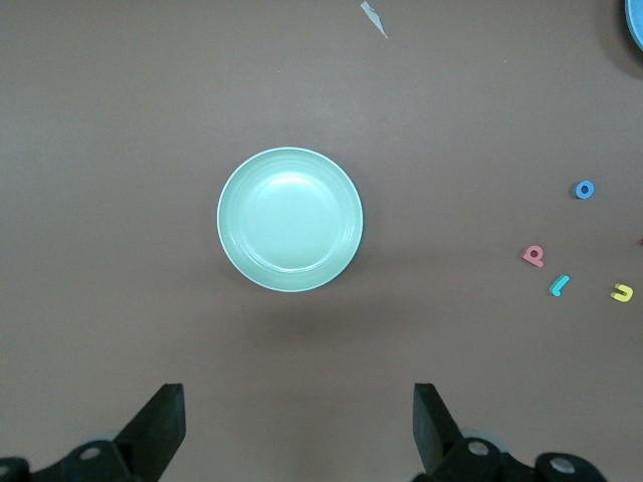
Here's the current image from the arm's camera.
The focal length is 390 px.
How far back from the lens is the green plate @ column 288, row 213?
That's 55 cm.
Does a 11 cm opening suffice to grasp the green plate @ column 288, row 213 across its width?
no
